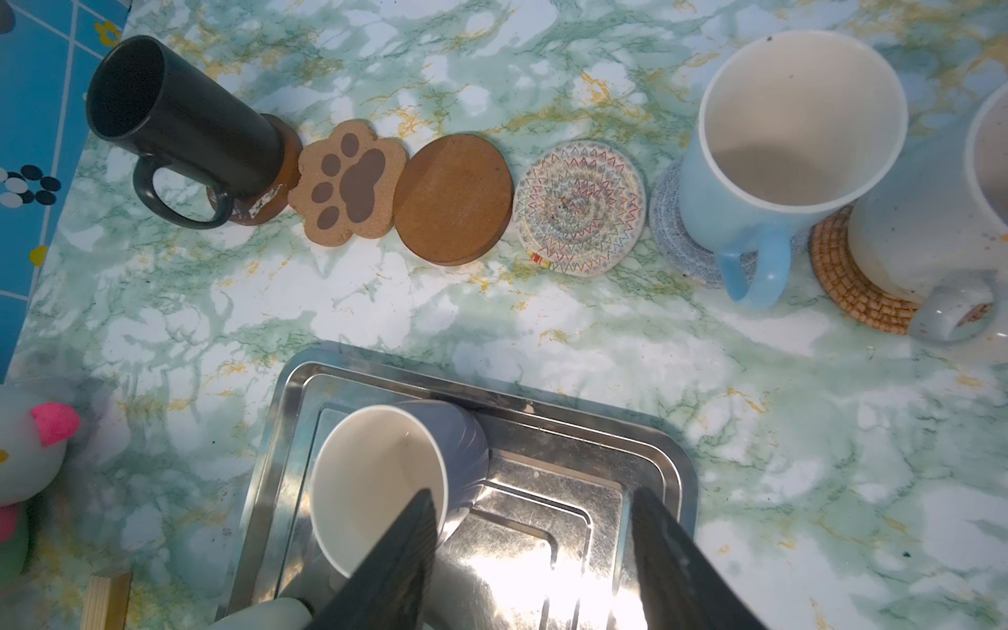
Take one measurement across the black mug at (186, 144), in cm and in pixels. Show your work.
Actual span: about 10.8 cm
Endpoints: (146, 206), (223, 88)
Span in the image = sqrt((223 - 146)^2 + (206 - 88)^2) = 141 px
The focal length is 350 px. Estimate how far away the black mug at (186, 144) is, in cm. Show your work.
Depth = focal length * actual span / span in the image = 350 * 10.8 / 141 = 26.8 cm
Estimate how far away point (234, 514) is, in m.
0.31
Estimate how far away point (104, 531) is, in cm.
33.4
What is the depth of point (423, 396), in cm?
28.5
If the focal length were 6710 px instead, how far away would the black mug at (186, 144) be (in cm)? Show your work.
Depth = focal length * actual span / span in the image = 6710 * 10.8 / 141 = 514.0 cm
